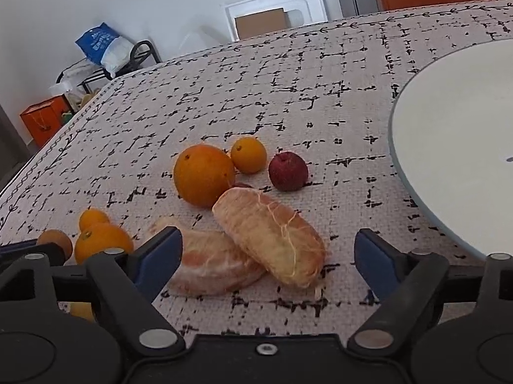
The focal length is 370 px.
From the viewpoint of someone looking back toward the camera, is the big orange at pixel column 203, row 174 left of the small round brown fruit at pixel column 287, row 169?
No.
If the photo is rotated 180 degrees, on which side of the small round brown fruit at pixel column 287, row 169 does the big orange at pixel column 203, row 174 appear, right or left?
Right.
